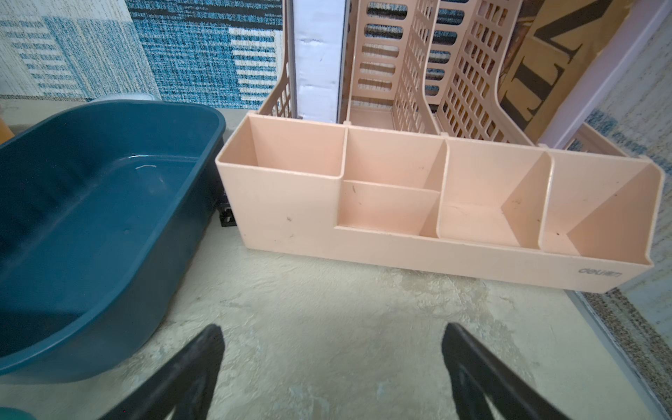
* **the dark blue storage box at [110, 186] forward separation from fingertips along the tool axis:** 0.176 metres
